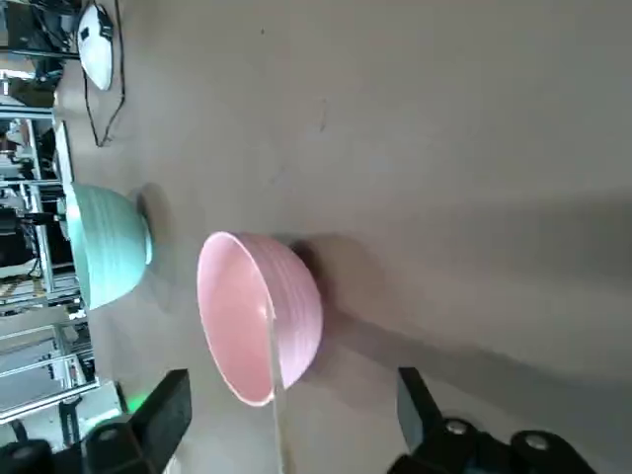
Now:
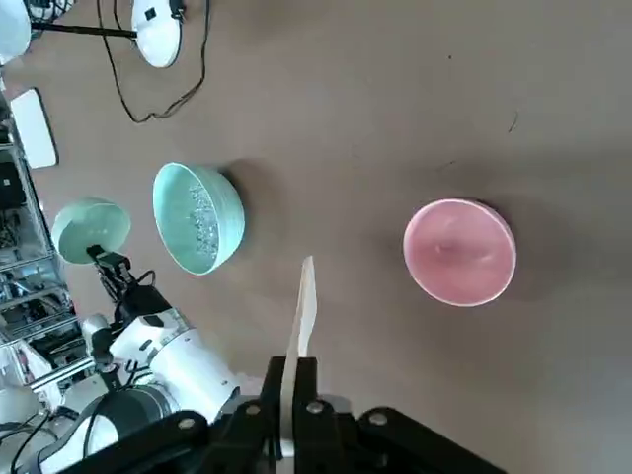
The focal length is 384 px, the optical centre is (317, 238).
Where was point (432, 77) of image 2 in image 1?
[251, 64]
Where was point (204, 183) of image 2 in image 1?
[84, 209]
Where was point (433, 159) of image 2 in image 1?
[260, 178]
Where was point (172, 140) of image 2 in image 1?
[115, 164]
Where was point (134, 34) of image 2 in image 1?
[79, 56]
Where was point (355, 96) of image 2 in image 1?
[202, 100]
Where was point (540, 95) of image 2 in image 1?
[345, 68]
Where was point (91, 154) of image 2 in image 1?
[86, 180]
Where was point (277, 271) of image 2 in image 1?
[173, 315]
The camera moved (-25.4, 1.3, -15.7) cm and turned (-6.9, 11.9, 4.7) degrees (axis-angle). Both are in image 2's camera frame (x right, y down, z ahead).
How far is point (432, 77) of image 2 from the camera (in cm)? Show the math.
Match in image 1: (251, 64)
Lens distortion: small
Without the rotation = (251, 64) rotated by (6.9, -11.9, -4.7) degrees = (138, 1)
Parallax in x = 138 - 432 = -294 px
Pixels from centre = 138 - 317 = -179 px
Depth = (focal length * move right - pixels from centre * move ahead) / parallax = (384 * (-25.4) - (-179) * (-15.7)) / (-294) = (-9753.6 - 2810.3) / (-294) = -12563.9 / (-294) = 42.7 cm
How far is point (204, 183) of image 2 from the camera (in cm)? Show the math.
Match in image 1: (84, 209)
Lens distortion: small
Without the rotation = (84, 209) rotated by (6.9, -11.9, -4.7) degrees = (-52, 179)
Parallax in x = -52 - 204 = -256 px
Pixels from centre = -52 - 317 = -369 px
Depth = (focal length * move right - pixels from centre * move ahead) / parallax = (384 * (-25.4) - (-369) * (-15.7)) / (-256) = (-9753.6 - 5793.3) / (-256) = -15546.9 / (-256) = 60.7 cm
